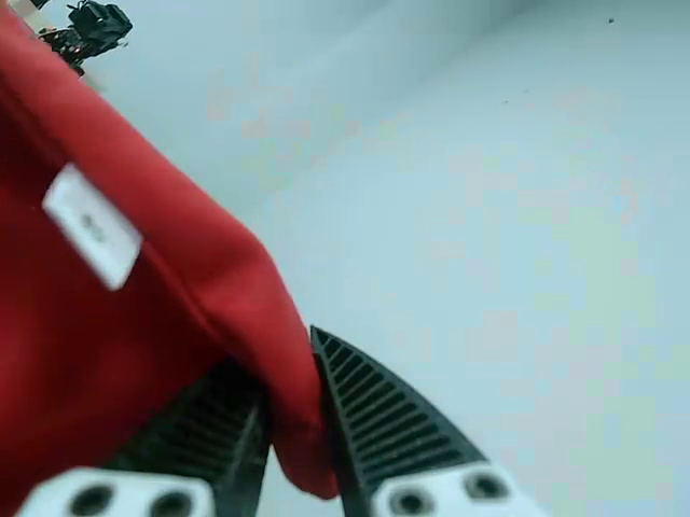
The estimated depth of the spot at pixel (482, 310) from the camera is 637 mm.
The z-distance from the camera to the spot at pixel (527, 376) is 537 mm.
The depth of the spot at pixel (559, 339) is 547 mm.
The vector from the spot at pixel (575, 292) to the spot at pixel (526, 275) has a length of 70 mm.
